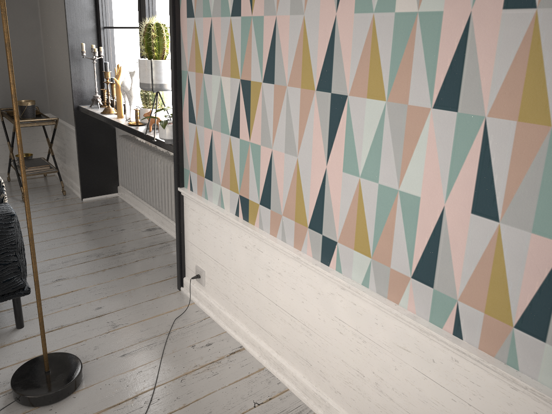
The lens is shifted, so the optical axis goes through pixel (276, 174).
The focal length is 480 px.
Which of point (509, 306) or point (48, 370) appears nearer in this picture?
point (509, 306)

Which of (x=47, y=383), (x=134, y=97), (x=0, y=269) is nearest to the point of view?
(x=47, y=383)

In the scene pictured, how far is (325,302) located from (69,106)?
125 inches

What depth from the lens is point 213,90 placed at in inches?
83.1

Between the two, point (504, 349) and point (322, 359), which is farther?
point (322, 359)

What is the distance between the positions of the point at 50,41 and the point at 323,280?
11.9 feet

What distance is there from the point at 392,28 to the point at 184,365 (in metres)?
1.58

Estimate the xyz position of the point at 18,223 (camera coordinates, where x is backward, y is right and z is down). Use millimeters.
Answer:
(-2167, -1170, 225)

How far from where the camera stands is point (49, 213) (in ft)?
12.1

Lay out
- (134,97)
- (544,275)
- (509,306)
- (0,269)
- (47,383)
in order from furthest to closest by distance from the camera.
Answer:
1. (134,97)
2. (0,269)
3. (47,383)
4. (509,306)
5. (544,275)

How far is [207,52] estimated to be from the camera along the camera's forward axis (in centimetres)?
210

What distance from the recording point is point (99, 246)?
3144mm

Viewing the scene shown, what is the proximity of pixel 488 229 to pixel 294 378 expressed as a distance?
3.58ft

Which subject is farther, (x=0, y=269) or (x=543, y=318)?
(x=0, y=269)

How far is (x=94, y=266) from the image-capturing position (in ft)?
9.46

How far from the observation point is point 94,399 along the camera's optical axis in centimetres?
183

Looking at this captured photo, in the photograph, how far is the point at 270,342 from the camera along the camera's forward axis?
6.65 ft

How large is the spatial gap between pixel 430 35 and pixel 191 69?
1299mm

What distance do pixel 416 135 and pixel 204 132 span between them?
1180 millimetres

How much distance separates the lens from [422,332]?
1.35m

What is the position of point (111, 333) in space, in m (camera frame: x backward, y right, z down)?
(-2.24, -0.77, 0.75)

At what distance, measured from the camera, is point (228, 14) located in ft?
6.33

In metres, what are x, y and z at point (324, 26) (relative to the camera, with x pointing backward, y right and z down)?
(-1.51, 0.15, -0.47)
